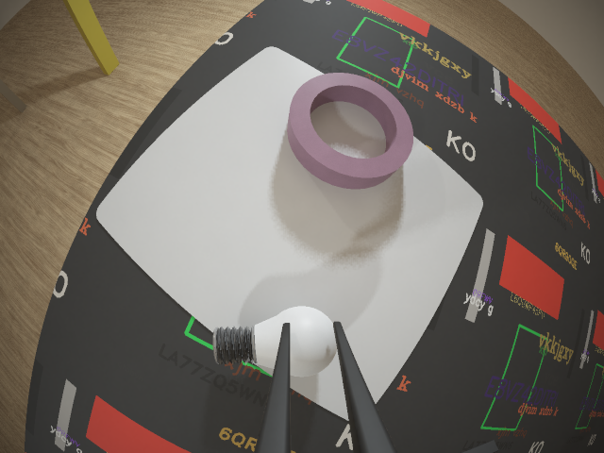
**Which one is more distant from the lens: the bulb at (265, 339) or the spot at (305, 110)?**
the spot at (305, 110)

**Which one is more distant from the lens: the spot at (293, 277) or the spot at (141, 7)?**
the spot at (141, 7)

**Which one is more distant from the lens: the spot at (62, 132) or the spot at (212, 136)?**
the spot at (62, 132)

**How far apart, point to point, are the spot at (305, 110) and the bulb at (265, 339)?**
170mm

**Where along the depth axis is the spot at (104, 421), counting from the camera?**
146mm

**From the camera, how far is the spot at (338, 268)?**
203mm

